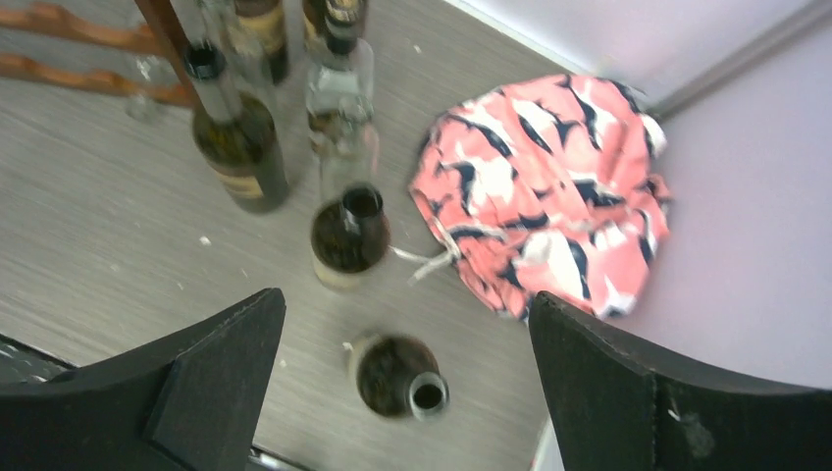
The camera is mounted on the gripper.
Which half of the frame is the worse place to drop a tool that must not touch the part of the wine rack @ [157, 38], right or left?
A) left
B) right
=> A) left
Cropping away the half of the image with the labelled bottle @ [234, 134], which half would be kept, right or left?
A) right
B) left
=> A) right
If the gripper's shell got scuffed by the wine bottle @ [338, 78], which side, left or right in the camera's view, would the scuff most likely be on?
A) right
B) left
=> B) left
